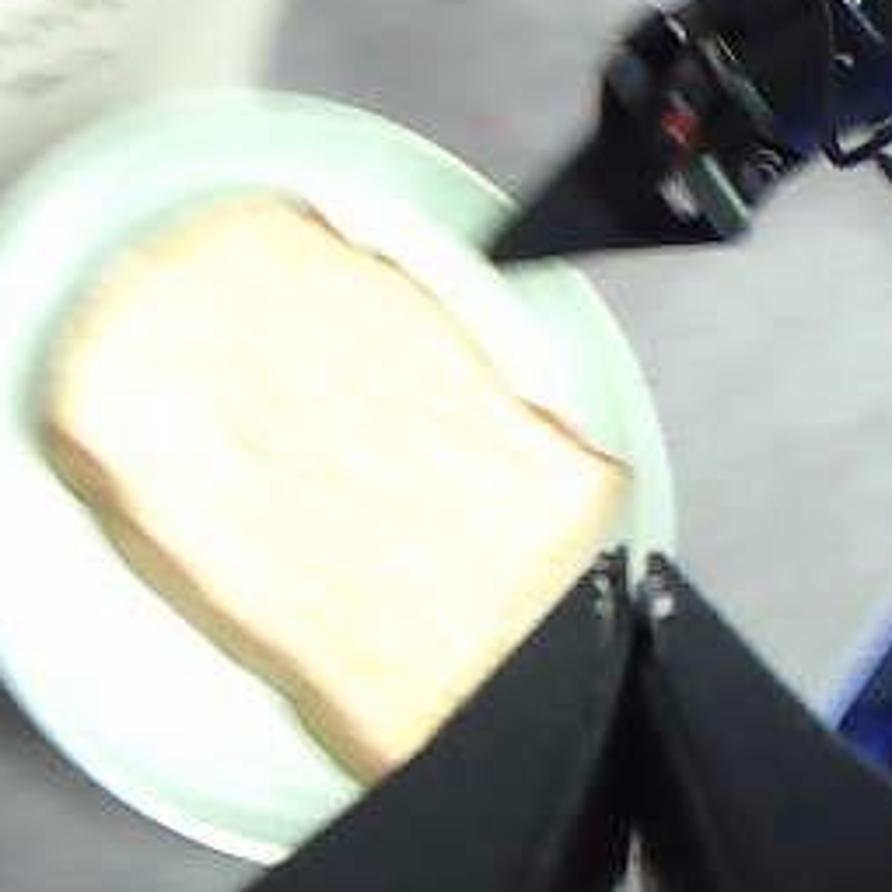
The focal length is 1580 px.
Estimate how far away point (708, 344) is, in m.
0.636
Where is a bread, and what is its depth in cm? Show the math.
Pixel: (281, 425)
Edges: (174, 604), (443, 310)
Span in pixels = √((443 − 174)² + (604 − 310)²) = 398 px
Physical span ≈ 11.7 cm
Depth = focal length × physical span ÷ span in pixels = 1580 × 11.7 ÷ 398 = 46.4 cm
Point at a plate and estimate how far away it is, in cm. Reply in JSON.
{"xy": [103, 666], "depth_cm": 41.5}
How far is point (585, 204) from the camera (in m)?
0.470
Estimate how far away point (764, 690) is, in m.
0.103
